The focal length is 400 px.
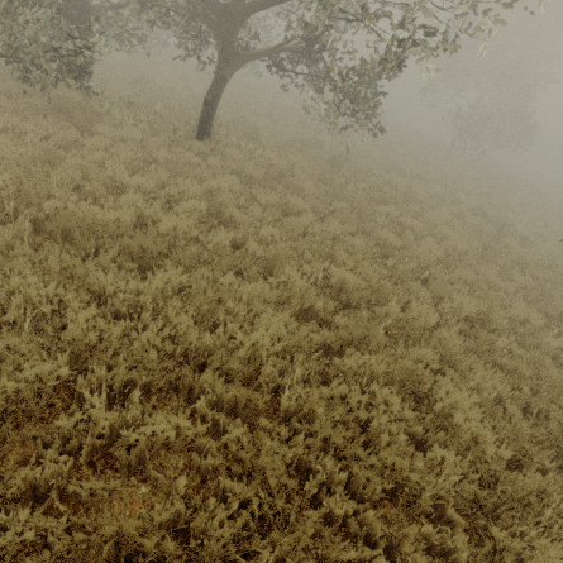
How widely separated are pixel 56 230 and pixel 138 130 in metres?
6.73

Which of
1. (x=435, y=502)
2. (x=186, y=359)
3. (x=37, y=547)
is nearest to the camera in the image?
(x=37, y=547)

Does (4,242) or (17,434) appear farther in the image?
(4,242)

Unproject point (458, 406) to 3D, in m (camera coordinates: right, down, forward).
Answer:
(2.08, 1.49, 4.75)

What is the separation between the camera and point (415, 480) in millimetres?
3521

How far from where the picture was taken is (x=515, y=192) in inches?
1054

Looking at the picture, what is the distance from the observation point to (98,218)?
19.1 ft

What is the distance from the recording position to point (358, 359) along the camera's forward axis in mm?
4868

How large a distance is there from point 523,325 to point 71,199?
338 inches

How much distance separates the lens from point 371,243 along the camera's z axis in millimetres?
9088

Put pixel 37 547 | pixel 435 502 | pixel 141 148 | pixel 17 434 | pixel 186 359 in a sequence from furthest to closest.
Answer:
pixel 141 148 > pixel 186 359 > pixel 435 502 > pixel 17 434 > pixel 37 547

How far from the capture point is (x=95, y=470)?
10.6 ft

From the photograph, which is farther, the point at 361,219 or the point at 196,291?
the point at 361,219

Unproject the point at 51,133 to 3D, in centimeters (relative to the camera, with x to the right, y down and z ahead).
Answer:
(-507, -321, 899)

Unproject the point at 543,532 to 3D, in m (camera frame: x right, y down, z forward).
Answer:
(2.68, 2.58, 4.06)

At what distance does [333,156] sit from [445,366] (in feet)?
36.2

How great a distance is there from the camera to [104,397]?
317cm

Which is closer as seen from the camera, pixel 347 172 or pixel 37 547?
pixel 37 547

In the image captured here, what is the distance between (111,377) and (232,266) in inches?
121

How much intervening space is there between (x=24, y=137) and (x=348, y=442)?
27.5 ft

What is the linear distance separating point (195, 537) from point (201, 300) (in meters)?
2.72

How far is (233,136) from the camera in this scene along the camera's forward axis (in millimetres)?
13788
